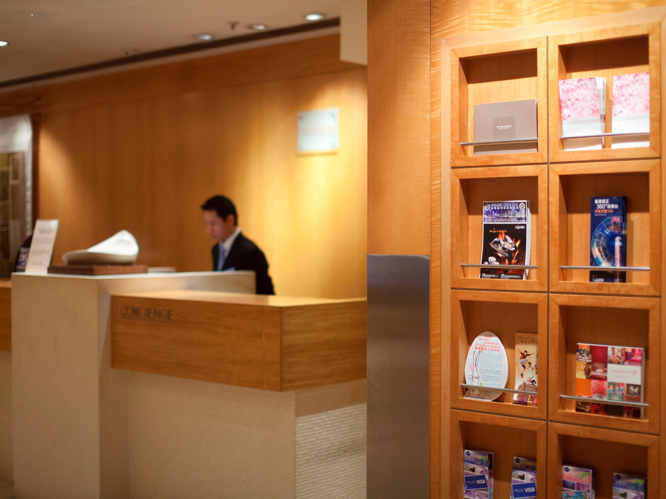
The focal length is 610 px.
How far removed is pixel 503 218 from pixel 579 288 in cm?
32

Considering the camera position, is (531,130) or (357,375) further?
(357,375)

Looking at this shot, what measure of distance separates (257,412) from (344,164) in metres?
2.42

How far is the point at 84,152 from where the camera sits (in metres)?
6.41

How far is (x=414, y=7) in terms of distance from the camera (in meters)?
2.11

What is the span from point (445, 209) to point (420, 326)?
0.41m

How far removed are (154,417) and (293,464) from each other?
2.83ft

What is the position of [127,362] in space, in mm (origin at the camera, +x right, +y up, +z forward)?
(-1025, -565, 3049)

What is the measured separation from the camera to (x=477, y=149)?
2011 millimetres

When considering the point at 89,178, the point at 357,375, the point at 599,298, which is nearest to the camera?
the point at 599,298

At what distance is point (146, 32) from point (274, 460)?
3.75 m

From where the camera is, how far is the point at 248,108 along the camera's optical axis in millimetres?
5237

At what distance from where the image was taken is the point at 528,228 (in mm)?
1933

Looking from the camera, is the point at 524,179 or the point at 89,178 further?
the point at 89,178

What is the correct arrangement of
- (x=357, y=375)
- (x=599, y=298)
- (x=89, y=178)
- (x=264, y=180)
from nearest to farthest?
(x=599, y=298), (x=357, y=375), (x=264, y=180), (x=89, y=178)

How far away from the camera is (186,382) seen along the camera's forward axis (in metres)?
3.00

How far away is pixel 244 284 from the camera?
389 cm

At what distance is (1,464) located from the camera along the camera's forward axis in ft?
12.7

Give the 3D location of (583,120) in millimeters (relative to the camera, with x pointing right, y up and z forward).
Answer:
(747, 385, 1831)

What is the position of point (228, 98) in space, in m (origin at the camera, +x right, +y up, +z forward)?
(-0.92, 1.33, 5.37)

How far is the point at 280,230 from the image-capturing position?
5.09 m

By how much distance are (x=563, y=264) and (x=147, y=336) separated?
1.99m

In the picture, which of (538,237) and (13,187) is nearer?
(538,237)
